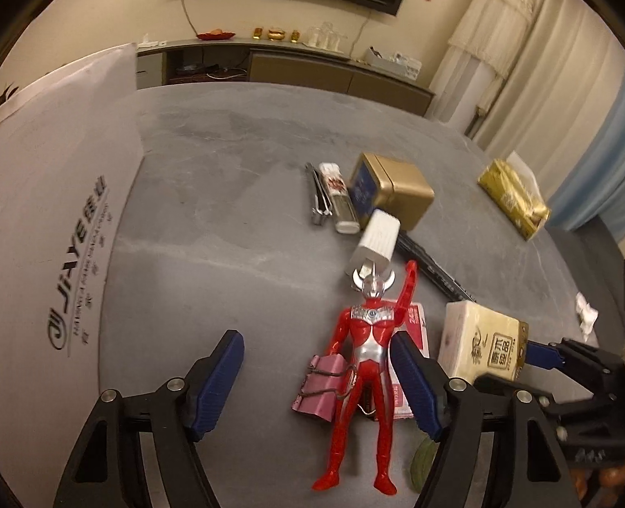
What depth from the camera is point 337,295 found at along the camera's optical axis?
154 millimetres

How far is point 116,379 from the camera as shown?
0.090 m

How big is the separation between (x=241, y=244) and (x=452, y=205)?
0.793 ft

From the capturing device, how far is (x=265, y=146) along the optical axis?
24.1 cm

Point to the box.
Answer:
(59, 219)

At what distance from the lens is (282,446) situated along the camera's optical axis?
9.4 centimetres

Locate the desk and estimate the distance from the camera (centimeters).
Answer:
(234, 219), 17.3 centimeters

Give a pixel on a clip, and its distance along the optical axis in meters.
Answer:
(321, 385), 0.106 meters

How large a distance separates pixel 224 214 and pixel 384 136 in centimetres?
27.4

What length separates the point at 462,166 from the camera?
36.6 centimetres

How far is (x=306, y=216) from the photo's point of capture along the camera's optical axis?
0.622 feet

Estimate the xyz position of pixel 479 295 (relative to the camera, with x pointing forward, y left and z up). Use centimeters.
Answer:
(18.5, -14.8, -3.5)

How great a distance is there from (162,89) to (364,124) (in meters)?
0.366

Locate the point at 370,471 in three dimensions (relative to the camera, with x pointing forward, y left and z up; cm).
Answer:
(9.2, -3.1, -11.3)

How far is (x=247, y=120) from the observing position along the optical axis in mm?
273

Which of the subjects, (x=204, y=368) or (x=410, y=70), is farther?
(x=410, y=70)

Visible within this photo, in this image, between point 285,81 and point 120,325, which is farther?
point 285,81

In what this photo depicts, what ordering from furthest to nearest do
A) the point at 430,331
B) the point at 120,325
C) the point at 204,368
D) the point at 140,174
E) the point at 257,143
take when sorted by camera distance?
the point at 257,143 → the point at 140,174 → the point at 430,331 → the point at 120,325 → the point at 204,368

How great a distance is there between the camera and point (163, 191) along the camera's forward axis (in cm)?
17.4

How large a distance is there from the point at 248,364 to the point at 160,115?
1.082 feet
